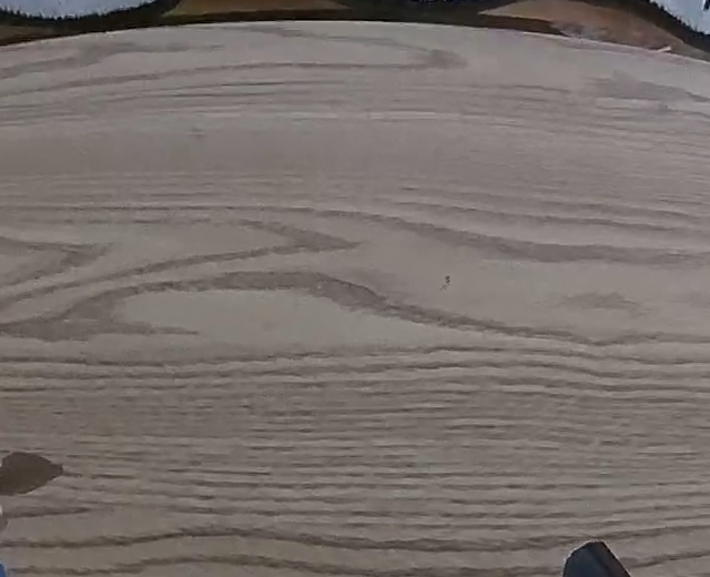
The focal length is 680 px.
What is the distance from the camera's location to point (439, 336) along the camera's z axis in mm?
203

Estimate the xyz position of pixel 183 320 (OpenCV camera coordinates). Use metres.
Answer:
(-0.052, 0.009, 0.204)

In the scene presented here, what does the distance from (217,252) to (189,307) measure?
0.027 metres

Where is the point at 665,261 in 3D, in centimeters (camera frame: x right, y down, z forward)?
(11.4, -1.2, 23.3)

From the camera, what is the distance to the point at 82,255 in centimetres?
22.4

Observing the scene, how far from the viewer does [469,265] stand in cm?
22.5

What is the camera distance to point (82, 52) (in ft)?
1.113

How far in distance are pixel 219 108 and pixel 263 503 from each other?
0.620ft

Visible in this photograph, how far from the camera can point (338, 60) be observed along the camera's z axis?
326 millimetres

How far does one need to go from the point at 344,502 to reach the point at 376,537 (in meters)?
0.013

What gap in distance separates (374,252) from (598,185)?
10.3 cm

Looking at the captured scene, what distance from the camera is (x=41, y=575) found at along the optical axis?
0.473ft

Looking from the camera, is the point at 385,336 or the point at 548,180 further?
the point at 548,180

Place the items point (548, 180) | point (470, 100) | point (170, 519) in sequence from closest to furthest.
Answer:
point (170, 519) → point (548, 180) → point (470, 100)

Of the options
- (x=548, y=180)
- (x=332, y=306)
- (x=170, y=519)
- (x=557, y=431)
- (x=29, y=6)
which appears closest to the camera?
(x=170, y=519)

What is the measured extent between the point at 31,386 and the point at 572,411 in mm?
158

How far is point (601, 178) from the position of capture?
0.873ft

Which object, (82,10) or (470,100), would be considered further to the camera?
(82,10)

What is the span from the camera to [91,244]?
22.7cm

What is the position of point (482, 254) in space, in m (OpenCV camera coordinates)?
(0.043, -0.012, 0.229)

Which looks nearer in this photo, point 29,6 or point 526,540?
point 526,540

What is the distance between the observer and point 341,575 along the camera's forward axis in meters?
0.150

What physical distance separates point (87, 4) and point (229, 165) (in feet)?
2.107
